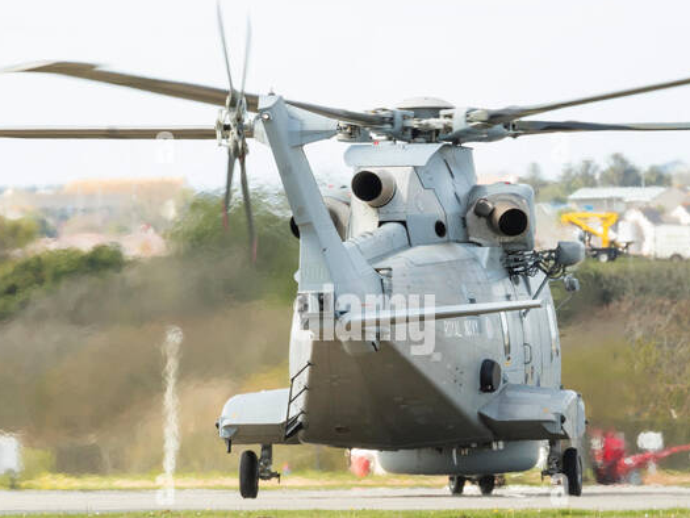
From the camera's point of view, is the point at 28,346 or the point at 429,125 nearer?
the point at 429,125

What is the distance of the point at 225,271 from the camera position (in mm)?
51313

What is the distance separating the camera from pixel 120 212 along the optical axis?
5797 centimetres

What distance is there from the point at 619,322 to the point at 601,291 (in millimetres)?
8422

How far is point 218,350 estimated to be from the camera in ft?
166

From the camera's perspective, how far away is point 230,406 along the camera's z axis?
40.1 m

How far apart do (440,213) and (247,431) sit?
557 cm

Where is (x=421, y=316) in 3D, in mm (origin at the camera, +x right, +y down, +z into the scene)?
(1269, 951, 35494)

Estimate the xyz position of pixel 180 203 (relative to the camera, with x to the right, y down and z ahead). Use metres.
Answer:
(-4.13, -1.40, 53.77)

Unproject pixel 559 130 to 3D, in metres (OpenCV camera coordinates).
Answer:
(3.64, -2.17, 36.34)

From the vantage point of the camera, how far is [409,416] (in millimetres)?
37613

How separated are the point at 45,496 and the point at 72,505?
551cm

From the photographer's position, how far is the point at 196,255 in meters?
52.2

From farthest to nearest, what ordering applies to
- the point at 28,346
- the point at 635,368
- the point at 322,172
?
the point at 635,368 → the point at 28,346 → the point at 322,172

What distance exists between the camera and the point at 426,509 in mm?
38199

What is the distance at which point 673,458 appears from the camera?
64672 mm

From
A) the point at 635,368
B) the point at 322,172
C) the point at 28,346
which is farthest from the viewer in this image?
the point at 635,368

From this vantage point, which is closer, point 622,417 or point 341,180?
point 341,180

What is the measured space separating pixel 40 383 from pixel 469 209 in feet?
48.4

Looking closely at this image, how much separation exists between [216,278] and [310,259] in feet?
56.4

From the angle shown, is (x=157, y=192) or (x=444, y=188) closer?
(x=444, y=188)

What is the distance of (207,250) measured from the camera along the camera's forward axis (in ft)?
171

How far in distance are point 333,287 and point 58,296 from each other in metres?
20.4
